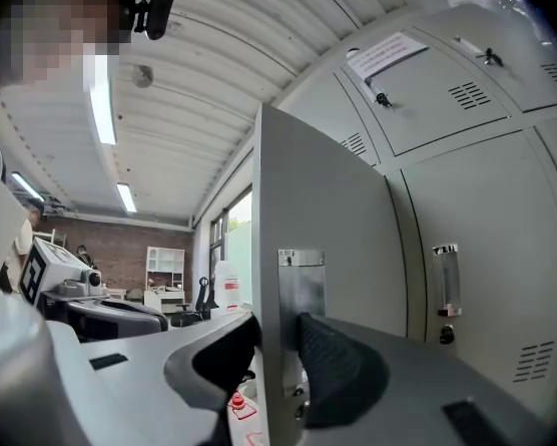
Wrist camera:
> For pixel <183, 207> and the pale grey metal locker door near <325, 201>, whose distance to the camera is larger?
Pixel <183, 207>.
